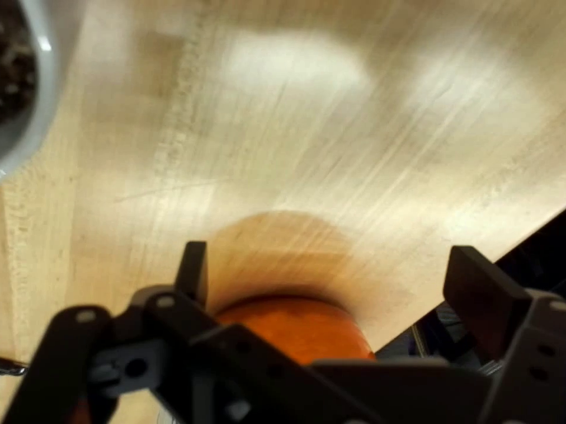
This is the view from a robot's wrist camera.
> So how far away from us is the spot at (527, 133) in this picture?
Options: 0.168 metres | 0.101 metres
0.168 metres
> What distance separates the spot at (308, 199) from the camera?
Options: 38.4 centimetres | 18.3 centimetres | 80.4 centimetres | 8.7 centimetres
18.3 centimetres
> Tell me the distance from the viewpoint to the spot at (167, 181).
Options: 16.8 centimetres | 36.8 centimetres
16.8 centimetres
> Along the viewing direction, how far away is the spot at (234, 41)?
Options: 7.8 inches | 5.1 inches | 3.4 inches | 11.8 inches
5.1 inches
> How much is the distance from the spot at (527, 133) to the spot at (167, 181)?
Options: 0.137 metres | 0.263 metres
0.137 metres
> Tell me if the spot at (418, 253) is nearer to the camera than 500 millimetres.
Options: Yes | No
Yes
